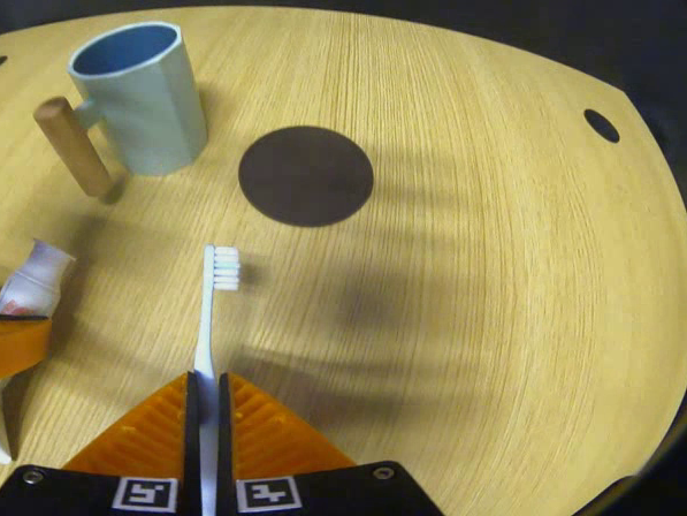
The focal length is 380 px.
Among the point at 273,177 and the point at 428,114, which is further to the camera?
the point at 428,114

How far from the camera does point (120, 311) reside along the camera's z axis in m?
0.188

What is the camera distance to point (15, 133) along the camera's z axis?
234 millimetres

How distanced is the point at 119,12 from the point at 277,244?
0.494m

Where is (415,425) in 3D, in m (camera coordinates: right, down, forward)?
(0.051, 0.107, 0.191)

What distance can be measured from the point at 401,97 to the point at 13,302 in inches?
13.59

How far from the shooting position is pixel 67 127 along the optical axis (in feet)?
0.439

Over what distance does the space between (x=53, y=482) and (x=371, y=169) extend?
261 mm

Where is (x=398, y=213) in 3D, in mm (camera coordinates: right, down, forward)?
(39, -32, 248)

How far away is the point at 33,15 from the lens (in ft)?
0.969

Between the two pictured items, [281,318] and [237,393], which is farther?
[281,318]

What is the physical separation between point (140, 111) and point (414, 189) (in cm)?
19.4

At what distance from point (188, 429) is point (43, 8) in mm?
658

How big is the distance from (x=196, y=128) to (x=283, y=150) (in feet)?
0.218

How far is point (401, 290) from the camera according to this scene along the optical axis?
22.4 centimetres

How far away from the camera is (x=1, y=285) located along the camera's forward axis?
6.88 inches

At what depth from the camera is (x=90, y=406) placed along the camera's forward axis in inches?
6.29

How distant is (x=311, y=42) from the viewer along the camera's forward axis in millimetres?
333

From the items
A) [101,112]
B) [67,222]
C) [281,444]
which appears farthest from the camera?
[67,222]

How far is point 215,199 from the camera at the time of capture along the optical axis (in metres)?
0.232

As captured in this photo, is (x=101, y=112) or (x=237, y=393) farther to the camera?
(x=101, y=112)

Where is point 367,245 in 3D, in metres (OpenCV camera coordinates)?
(0.016, -0.008, 0.234)

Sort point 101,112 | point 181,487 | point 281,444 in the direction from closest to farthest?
point 181,487 < point 281,444 < point 101,112
